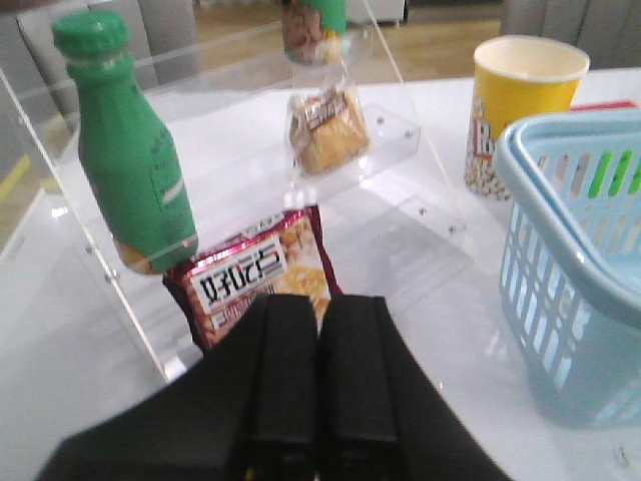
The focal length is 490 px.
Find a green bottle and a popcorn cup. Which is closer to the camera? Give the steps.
Green bottle: pixel (127, 155), depth ~ 33.3 cm
Popcorn cup: pixel (526, 75), depth ~ 52.5 cm
Depths: 33.3 < 52.5
Closer to the camera: green bottle
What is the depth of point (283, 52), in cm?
48.7
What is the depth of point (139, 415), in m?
0.068
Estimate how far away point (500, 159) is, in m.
0.387
